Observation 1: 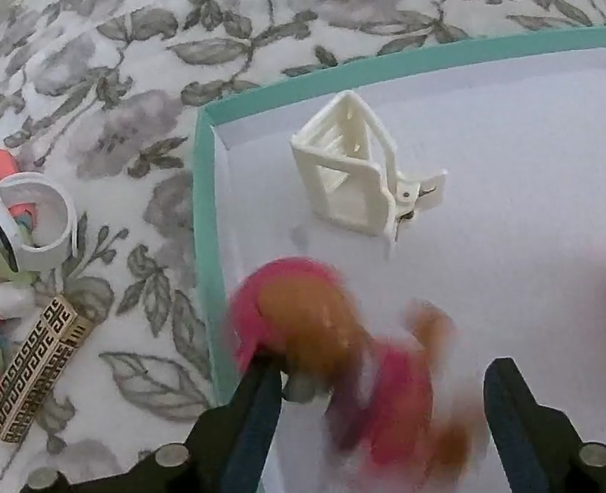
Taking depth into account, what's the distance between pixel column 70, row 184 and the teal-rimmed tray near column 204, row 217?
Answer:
That's roughly 11.9 cm.
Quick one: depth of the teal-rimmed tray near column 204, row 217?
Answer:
Roughly 17.5 cm.
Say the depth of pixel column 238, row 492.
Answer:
The camera is 8.0 cm from pixel column 238, row 492.
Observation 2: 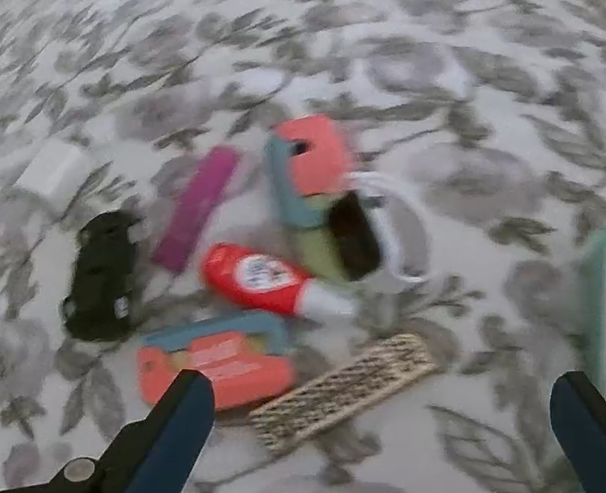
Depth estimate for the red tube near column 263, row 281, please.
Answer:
Its depth is about 20.7 cm.
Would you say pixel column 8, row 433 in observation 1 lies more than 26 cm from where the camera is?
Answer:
nope
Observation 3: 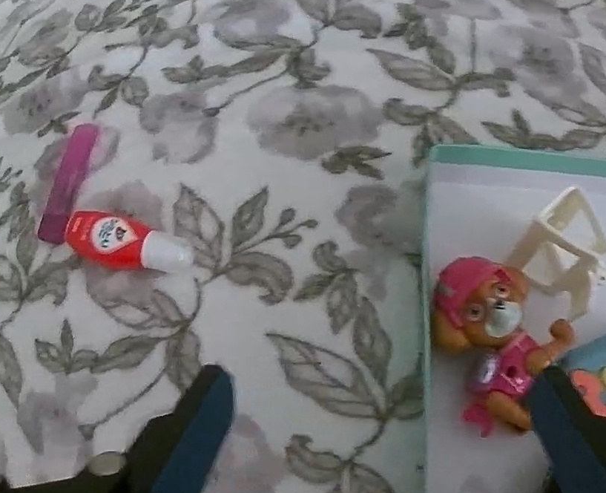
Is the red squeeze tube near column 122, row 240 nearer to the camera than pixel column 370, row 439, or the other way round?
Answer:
Pretty sure it's pixel column 370, row 439.
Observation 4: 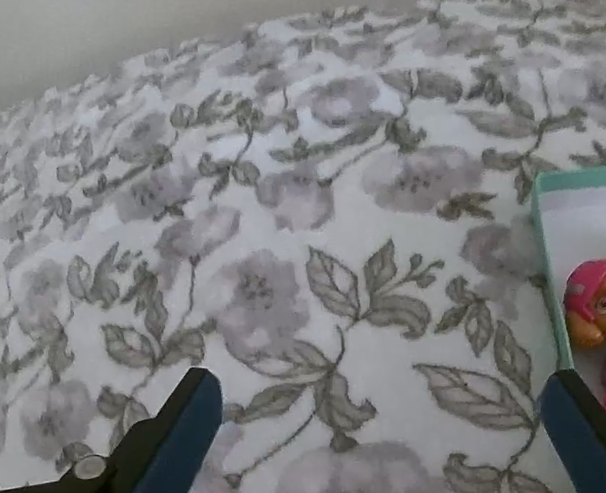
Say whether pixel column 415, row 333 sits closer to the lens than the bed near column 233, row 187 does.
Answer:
yep
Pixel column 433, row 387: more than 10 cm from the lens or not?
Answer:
yep
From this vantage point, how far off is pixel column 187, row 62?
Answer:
Maybe 50.3 cm.
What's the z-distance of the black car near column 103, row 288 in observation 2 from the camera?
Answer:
It's roughly 20.9 cm from the lens.
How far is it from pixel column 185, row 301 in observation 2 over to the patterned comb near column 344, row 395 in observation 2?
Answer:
About 9.7 cm.
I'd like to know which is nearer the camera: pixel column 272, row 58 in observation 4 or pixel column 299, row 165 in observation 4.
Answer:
Closer: pixel column 299, row 165 in observation 4
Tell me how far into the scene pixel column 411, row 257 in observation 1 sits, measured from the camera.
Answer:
The camera is 17.7 cm from pixel column 411, row 257 in observation 1.
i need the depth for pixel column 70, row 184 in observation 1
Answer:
It's 24.0 cm away.
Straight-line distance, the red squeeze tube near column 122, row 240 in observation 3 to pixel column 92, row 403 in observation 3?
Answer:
It comes to 8.4 cm.
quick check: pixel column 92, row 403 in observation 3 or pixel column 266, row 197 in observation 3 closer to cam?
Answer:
It looks like pixel column 92, row 403 in observation 3 is nearer.
